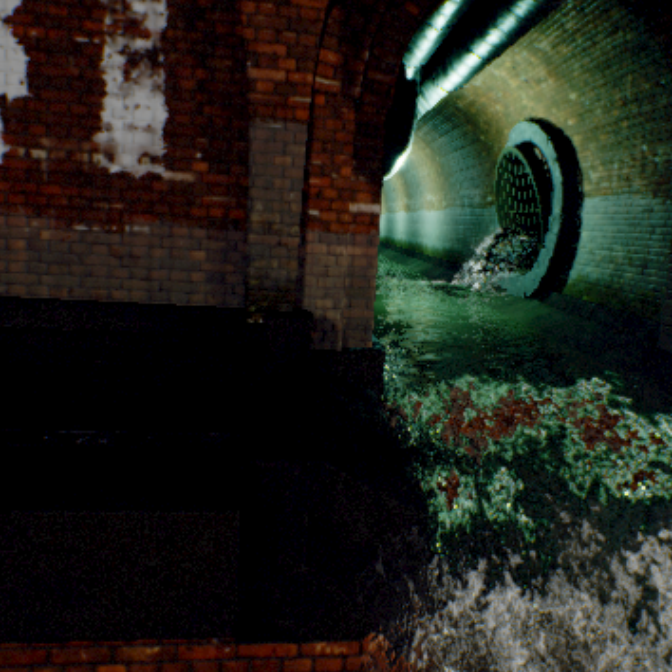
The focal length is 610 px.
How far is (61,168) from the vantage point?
198 inches

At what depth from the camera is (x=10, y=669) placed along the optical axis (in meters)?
3.37

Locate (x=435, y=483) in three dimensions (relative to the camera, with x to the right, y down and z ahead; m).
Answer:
(0.62, 0.87, 3.67)

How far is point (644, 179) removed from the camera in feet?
25.4

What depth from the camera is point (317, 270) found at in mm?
5183

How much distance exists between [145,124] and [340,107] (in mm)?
1587

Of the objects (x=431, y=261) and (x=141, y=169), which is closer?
(x=141, y=169)

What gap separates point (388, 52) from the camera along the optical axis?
4.98 metres

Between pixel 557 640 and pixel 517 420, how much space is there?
6.91ft

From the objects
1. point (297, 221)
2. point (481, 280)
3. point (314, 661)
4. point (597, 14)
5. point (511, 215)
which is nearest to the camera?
point (314, 661)

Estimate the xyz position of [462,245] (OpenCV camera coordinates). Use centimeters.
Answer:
(372, -265, 1719)

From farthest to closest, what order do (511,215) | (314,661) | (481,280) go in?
(481,280) → (511,215) → (314,661)

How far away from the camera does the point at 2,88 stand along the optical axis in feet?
16.1

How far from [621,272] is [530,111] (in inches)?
163

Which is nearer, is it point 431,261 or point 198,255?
point 198,255

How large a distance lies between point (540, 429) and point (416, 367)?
6.10 feet

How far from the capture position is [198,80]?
16.2 feet

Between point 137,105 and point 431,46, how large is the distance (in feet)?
16.6

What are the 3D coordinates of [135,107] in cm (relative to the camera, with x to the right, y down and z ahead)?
(-158, -186, 497)

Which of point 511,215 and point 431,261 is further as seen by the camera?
point 431,261

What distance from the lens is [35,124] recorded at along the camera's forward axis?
496 cm

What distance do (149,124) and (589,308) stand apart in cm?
695

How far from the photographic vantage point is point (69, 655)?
337cm
